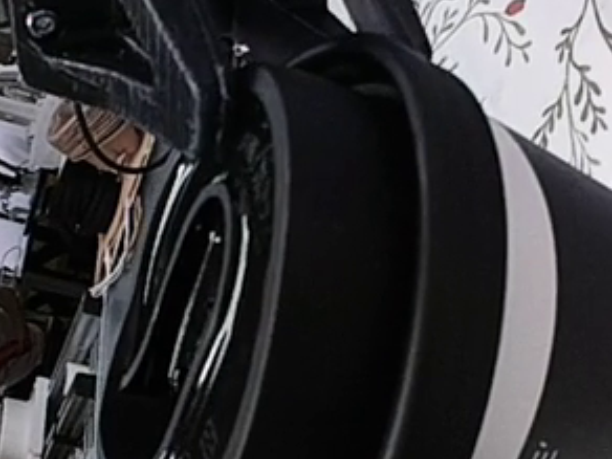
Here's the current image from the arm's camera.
Report the depth value at the spot at 407,89. Reply in plain English.

From the lens, the spot at 407,89 is about 83 millimetres away.

So how far away from us is the spot at 323,105 in this picture? Reply in plain English.

The spot at 323,105 sits 84 millimetres from the camera.

In terms of distance to the camera, which is greater: the spot at 579,34 or the spot at 30,198? Reply in plain English.

For the spot at 579,34 versus the spot at 30,198, the deeper object is the spot at 30,198.

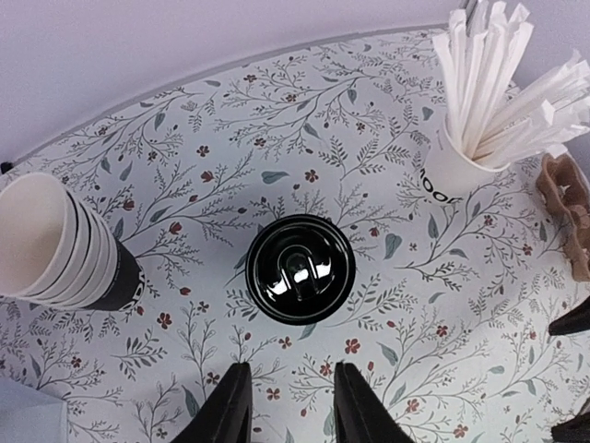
Report the depth value at the spot at 544,95. Reply in plain English.

From the lens, the spot at 544,95 is about 214 millimetres away.

So how far away from us is the spot at 402,178 in this picture? Reply in plain English.

The spot at 402,178 sits 380 millimetres from the camera.

In terms of distance to the camera, which is greater: the spot at 407,140 or the spot at 494,318? Reply in plain English.

For the spot at 407,140 versus the spot at 494,318, the deeper object is the spot at 407,140.

